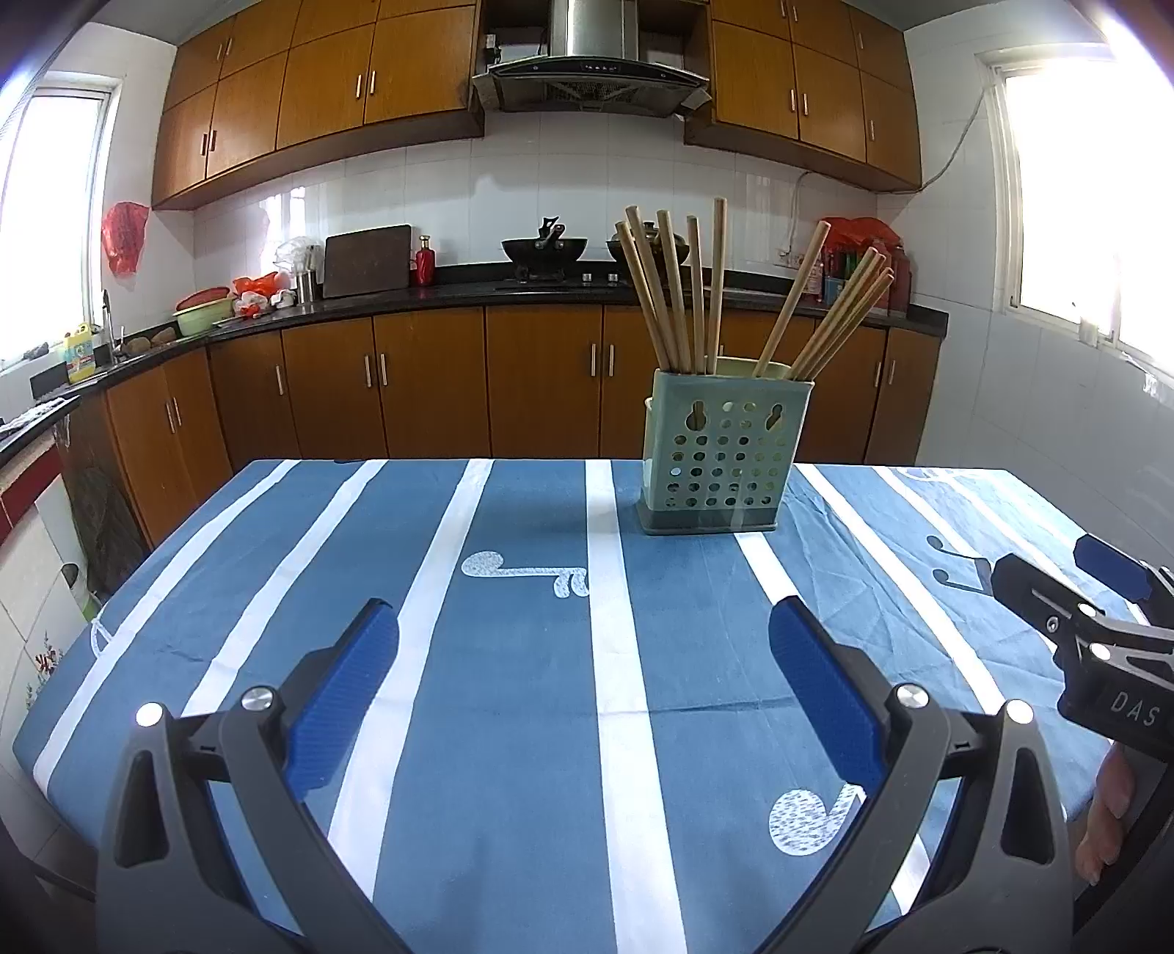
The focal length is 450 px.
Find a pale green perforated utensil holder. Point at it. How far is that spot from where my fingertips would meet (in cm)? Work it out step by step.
Where the fingertips would meet: pixel (584, 596), depth: about 13.1 cm
Pale green perforated utensil holder: pixel (719, 435), depth: about 35.3 cm
Forward = object depth - fingertip depth = 35.3 - 13.1 = 22.2 cm
Right of the fingertips: about 10.8 cm
Down from the fingertips: about -7.0 cm
Total distance = sqrt(forward^2 + right^2 + down^2) = sqrt(22.2^2 + 10.8^2 + (-7.0)^2) = 25.7 cm
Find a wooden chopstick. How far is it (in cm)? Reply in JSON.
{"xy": [764, 359], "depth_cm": 37.1}
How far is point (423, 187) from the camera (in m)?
1.61
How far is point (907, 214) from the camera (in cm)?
153.6
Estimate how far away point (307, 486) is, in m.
0.45
